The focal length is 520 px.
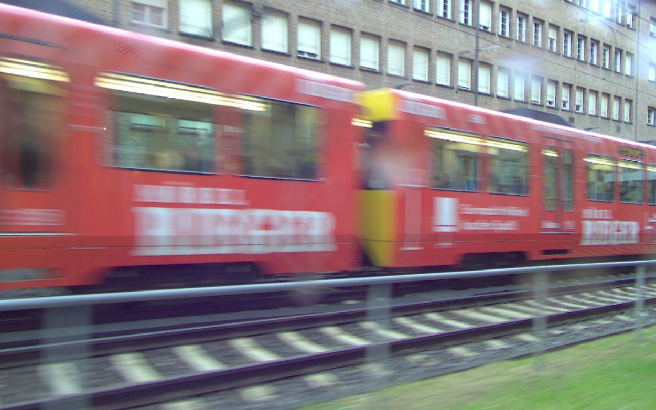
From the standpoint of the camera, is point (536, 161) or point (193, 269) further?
point (536, 161)

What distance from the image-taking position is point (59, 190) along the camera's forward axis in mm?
5643

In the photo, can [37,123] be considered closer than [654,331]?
Yes

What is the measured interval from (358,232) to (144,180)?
356 centimetres

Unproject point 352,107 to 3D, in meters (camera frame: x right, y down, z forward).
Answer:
(0.39, -1.50, 8.35)

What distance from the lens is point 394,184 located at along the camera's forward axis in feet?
31.3

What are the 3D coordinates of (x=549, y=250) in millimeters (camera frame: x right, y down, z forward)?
(5632, 1109, 13497)

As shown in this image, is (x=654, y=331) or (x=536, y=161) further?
(x=536, y=161)

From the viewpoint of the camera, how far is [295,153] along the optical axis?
32.6 feet

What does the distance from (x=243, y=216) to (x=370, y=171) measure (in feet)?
8.09

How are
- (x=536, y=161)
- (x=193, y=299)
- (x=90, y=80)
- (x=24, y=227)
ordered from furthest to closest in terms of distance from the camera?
(x=536, y=161), (x=90, y=80), (x=193, y=299), (x=24, y=227)

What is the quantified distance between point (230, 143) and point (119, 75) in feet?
7.03

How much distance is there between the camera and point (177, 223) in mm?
6517

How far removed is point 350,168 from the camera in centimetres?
831

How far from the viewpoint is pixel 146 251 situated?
630 centimetres

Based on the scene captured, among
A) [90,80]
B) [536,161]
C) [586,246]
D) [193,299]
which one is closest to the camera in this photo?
[193,299]

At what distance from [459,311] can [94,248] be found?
17.7 feet

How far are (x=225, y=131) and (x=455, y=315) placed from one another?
14.0 feet

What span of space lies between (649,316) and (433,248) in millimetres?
3413

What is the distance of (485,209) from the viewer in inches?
415

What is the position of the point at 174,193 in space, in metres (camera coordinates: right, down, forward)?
(-1.96, -0.14, 6.49)

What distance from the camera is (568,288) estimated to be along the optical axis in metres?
10.6

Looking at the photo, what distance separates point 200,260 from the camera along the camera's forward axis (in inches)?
266
